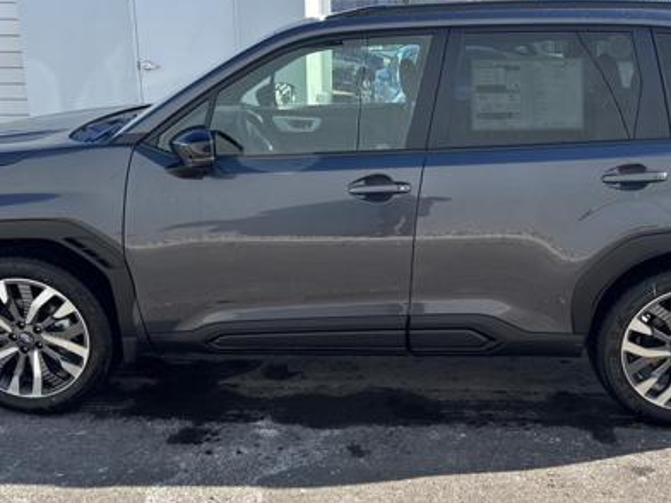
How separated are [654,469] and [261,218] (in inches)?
78.4

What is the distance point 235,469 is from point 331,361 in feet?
3.73

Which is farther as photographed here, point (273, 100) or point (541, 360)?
point (541, 360)

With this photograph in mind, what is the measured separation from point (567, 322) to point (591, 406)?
60 centimetres

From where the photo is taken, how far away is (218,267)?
3378 millimetres

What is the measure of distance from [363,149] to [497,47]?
75 cm

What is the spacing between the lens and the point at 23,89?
30.2 feet

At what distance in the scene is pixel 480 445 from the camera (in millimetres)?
3349

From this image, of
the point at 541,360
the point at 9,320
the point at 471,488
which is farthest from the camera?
the point at 541,360

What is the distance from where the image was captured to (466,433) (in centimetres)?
345

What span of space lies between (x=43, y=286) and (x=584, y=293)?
7.99 ft

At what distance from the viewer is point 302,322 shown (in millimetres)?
3427

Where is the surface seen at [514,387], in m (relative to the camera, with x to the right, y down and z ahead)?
(0.93, 0.71, 3.90)

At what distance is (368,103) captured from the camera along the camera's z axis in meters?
3.35

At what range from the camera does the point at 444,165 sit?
3.23 meters

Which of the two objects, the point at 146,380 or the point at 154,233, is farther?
the point at 146,380

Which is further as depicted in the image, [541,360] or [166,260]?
[541,360]

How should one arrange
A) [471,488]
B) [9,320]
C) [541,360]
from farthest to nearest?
[541,360]
[9,320]
[471,488]

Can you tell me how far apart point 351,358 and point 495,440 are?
113 cm

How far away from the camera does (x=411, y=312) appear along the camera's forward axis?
3.38m

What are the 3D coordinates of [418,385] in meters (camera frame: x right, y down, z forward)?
(0.43, 0.70, 3.93)

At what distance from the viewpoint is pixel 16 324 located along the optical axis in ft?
11.8

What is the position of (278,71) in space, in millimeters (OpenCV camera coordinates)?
(-260, -829, 3471)
